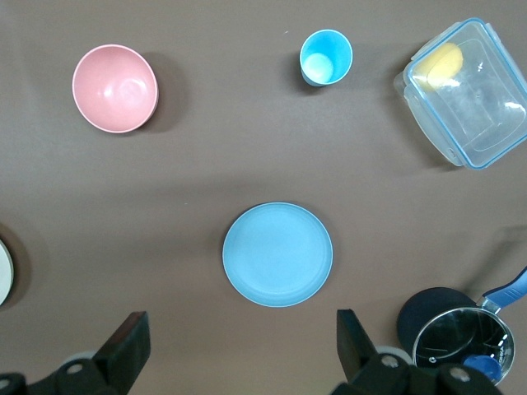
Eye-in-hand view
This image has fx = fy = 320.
> Does aligning the hand with the blue plate at pixel 277,246 involve moving right?
[a] No
[b] Yes
b
> Tell me the distance from the camera to the blue plate at pixel 277,246.
[a] 59.4 centimetres
[b] 112.5 centimetres
[c] 16.5 centimetres
[d] 31.3 centimetres
a
